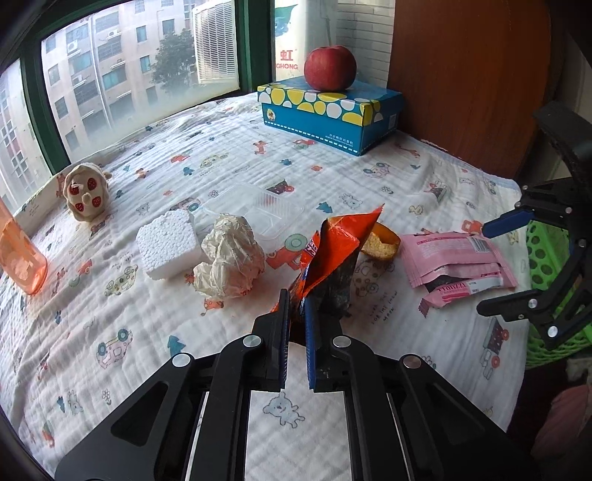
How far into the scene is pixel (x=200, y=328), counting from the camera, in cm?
Roughly 16 cm
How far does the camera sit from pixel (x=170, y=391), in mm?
Roughly 48 mm
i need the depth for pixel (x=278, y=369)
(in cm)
Roughly 7 cm
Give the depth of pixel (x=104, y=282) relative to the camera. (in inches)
Roughly 7 in
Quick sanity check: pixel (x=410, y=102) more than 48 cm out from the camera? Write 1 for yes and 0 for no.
0
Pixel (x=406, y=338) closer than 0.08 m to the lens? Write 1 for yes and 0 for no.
0
